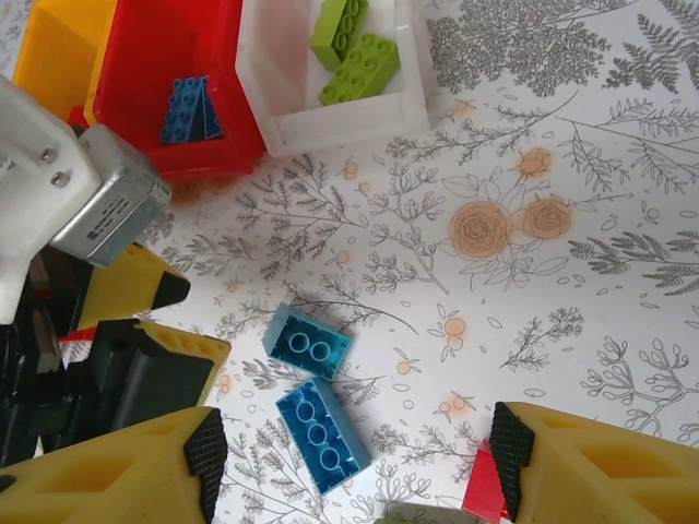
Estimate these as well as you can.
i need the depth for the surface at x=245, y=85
Looks like 29.0cm.

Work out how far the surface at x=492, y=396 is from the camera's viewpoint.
About 25.4cm.

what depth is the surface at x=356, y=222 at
The camera is 31.3cm from the surface at x=356, y=222.

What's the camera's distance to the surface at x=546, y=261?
About 26.0cm.

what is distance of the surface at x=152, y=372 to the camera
Estimated at 17.1cm.

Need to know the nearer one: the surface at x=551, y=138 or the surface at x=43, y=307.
The surface at x=43, y=307 is closer to the camera.

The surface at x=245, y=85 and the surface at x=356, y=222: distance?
Roughly 12.1cm.

